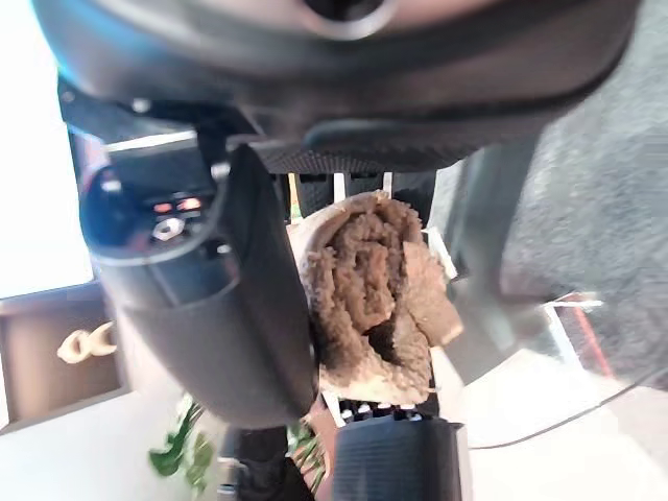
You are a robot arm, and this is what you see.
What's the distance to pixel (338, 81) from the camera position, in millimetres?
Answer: 49 millimetres.
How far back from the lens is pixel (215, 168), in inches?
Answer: 2.3 inches.
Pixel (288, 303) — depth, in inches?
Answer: 3.3 inches.
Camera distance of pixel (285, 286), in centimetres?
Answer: 8.1 centimetres.
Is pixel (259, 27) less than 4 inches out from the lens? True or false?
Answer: True.
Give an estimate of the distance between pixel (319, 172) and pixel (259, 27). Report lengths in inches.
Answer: 1.7 inches.
